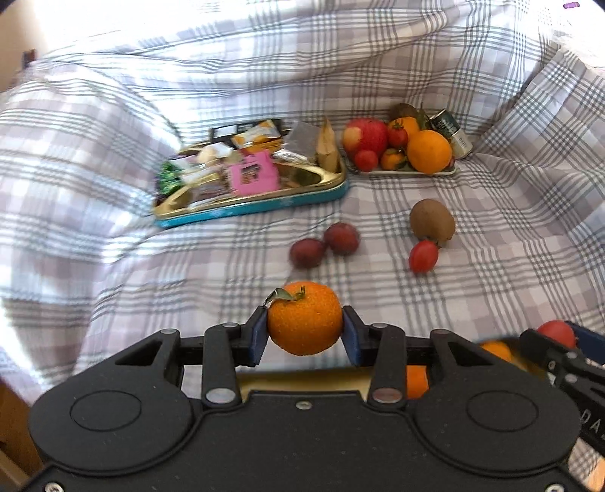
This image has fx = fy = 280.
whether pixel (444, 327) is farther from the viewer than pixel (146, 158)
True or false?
False
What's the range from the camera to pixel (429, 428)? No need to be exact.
About 5 cm.
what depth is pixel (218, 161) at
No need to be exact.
Around 41 cm.
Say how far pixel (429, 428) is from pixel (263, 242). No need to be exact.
~32 cm
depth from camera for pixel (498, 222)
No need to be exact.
The depth is 34 cm.
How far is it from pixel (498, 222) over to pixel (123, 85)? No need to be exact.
I get 68 cm.
